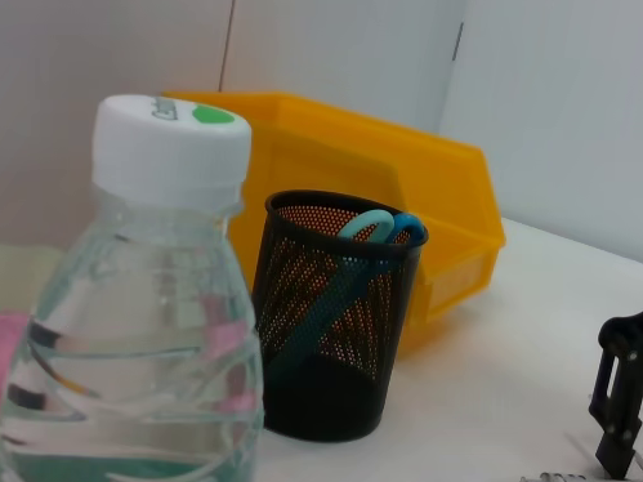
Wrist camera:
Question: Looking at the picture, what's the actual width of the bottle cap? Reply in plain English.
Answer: Side to side, the width of the bottle cap is about 3.1 centimetres.

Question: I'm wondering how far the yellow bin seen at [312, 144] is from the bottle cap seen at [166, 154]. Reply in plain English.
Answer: The 3D distance between the bottle cap seen at [166, 154] and the yellow bin seen at [312, 144] comes to 32.6 centimetres.

